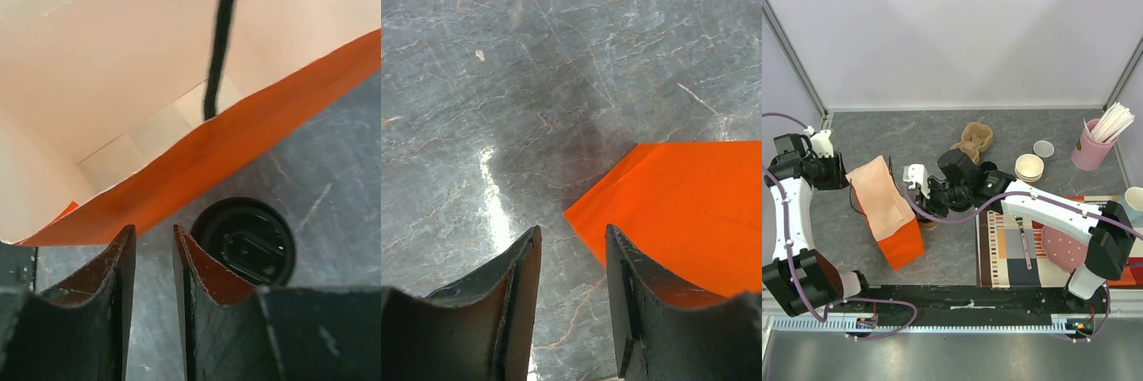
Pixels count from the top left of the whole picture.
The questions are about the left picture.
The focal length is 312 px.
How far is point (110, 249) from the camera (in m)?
0.115
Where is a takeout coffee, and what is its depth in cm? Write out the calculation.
Location: (245, 242)
Edge pixels: (208, 207), (292, 269)
Size in pixels = sqrt((292 - 208)**2 + (269 - 207)**2) = 104 px
True size ~ 8.1 cm
Distance from the camera = focal length * true size / size in pixels = 312 * 8.1 / 104 = 24.3 cm
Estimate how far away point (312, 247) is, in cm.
33.9
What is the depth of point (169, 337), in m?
0.327
